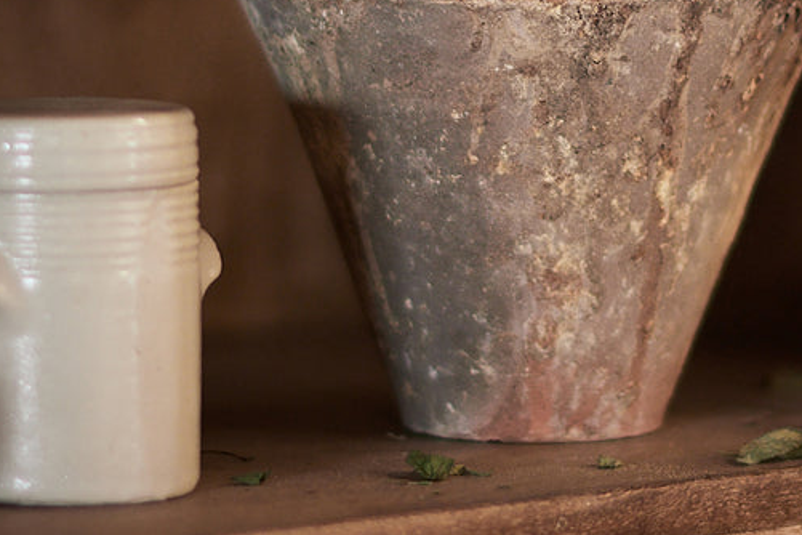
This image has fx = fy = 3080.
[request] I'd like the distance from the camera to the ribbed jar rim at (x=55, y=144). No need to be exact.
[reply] 31 inches
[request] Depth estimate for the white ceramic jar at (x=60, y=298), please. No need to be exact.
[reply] 31 inches
